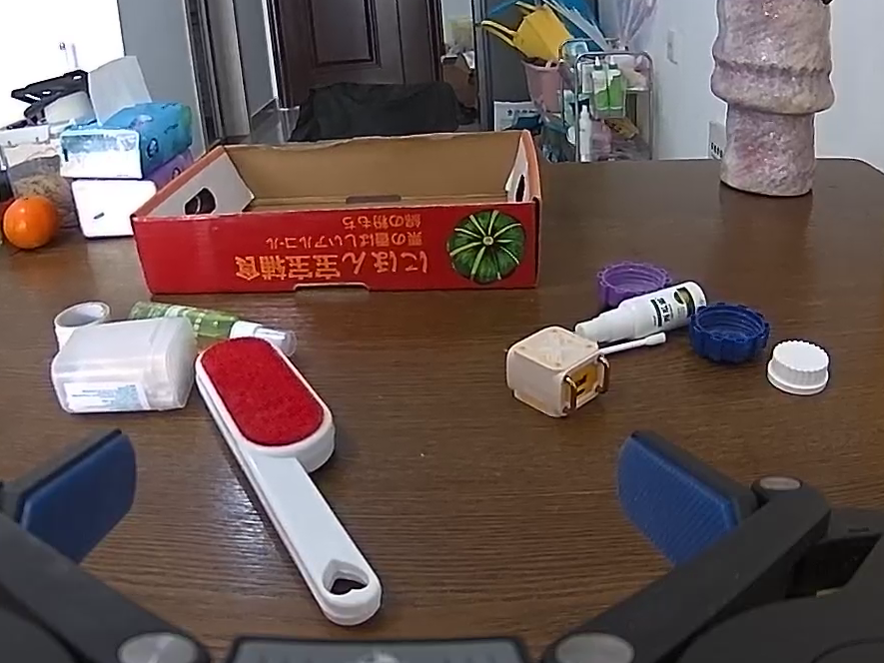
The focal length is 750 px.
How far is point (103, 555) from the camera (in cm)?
32.9
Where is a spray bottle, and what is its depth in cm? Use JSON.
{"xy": [643, 315], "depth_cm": 46.0}
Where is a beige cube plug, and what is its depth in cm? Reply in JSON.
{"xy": [555, 369], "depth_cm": 39.5}
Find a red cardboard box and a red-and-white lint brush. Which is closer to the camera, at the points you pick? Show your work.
Red cardboard box: pixel (341, 252), depth ≈ 56.9 cm
Red-and-white lint brush: pixel (279, 439), depth ≈ 36.8 cm
Comparison: 36.8 < 56.9
Answer: red-and-white lint brush
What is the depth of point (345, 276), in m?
0.578
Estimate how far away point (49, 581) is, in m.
0.064
